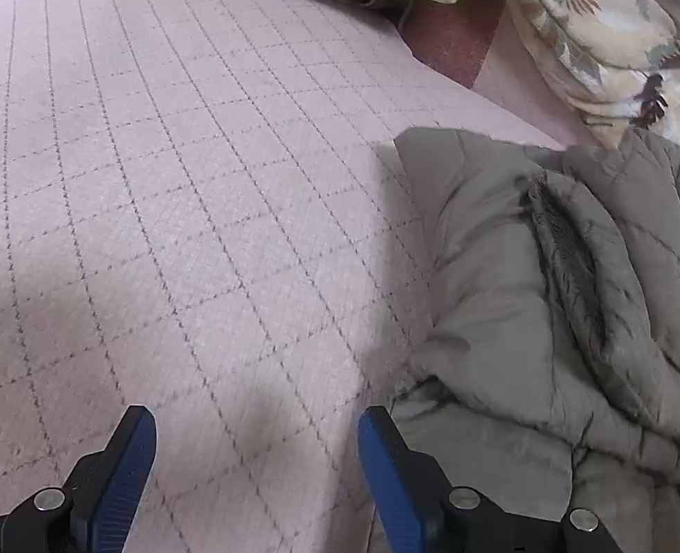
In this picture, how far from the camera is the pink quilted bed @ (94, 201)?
19.5 centimeters
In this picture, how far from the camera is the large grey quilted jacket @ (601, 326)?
15.8 centimeters
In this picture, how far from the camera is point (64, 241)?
17.5 centimeters
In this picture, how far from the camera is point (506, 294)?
18.3 centimeters
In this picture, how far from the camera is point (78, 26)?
28.8 centimeters
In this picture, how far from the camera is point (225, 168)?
23.8 centimeters
